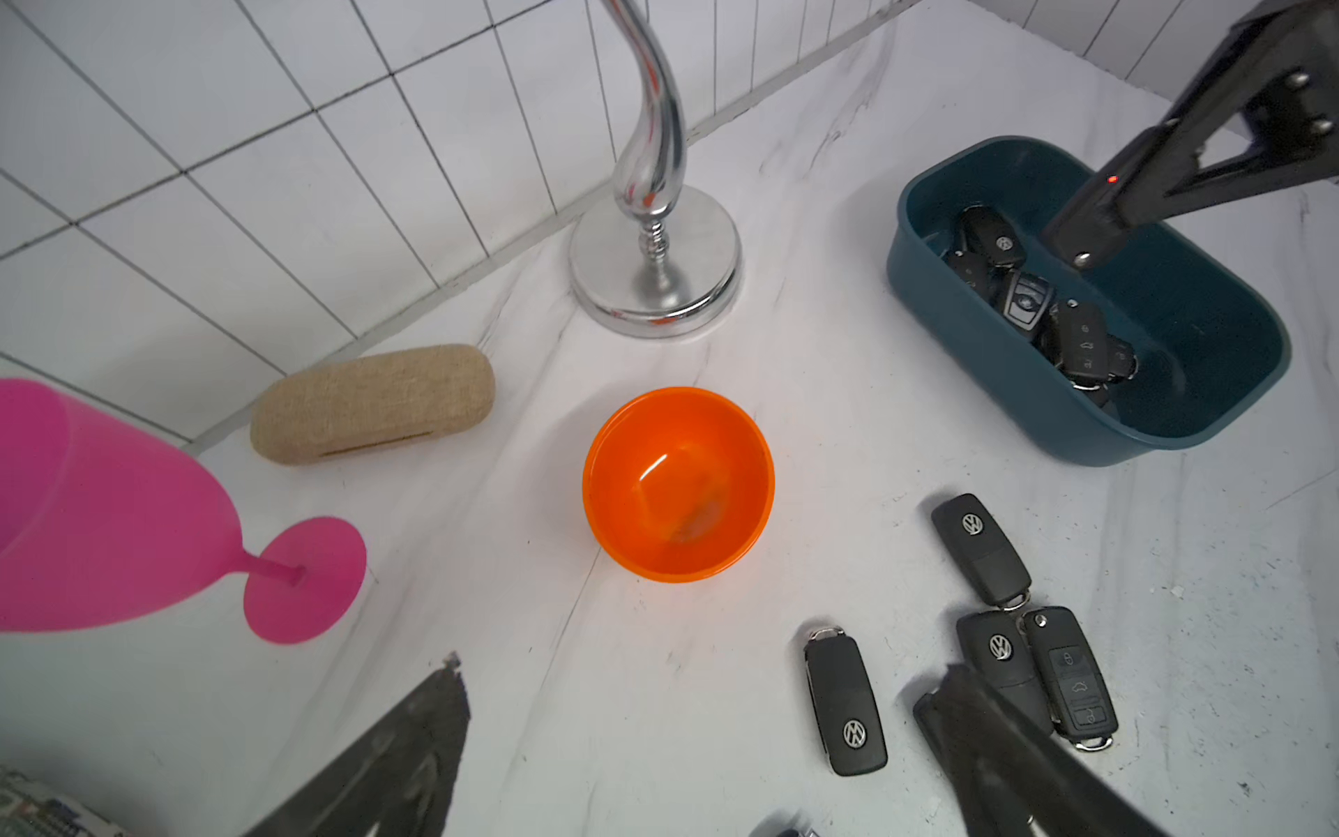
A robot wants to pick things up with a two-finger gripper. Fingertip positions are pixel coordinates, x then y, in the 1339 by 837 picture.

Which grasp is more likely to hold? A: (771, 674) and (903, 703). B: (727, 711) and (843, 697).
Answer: A

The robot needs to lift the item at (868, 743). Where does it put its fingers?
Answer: [[790, 702], [885, 688]]

